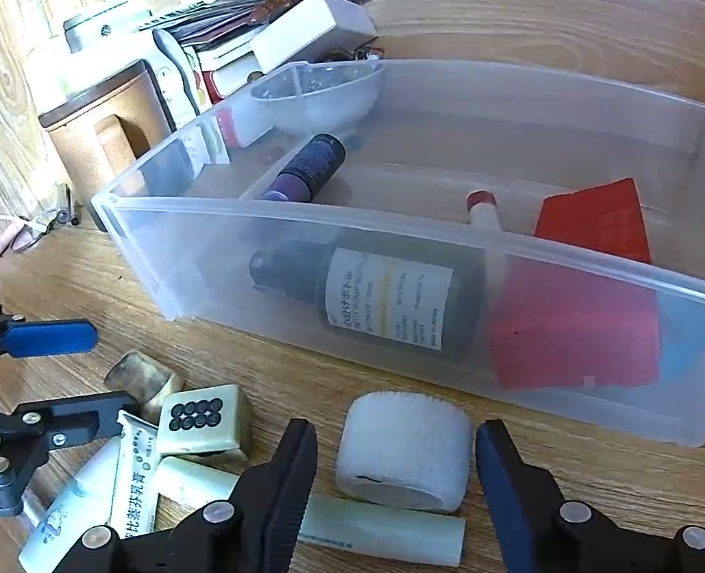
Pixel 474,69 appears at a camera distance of 20.0 centimetres.
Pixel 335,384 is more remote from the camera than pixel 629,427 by 4.4 centimetres.
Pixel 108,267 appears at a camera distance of 26.4 centimetres.
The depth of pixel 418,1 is 27.9 centimetres.
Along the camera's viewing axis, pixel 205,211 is 12.8 centimetres out.
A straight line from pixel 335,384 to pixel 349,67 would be 18.6 centimetres long.
